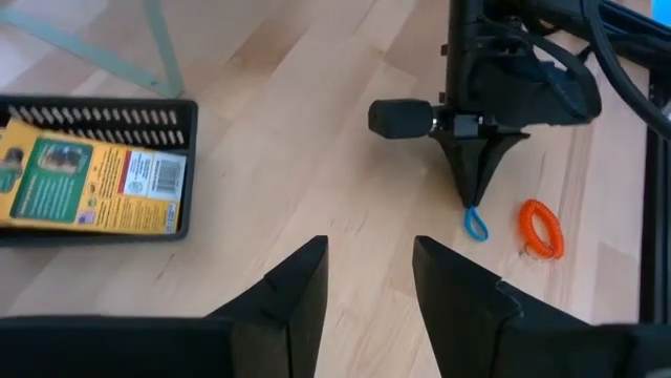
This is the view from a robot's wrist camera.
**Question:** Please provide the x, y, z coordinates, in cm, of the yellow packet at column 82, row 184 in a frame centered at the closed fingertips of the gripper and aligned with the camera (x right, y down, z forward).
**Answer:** (-19.5, -2.5, 13.2)

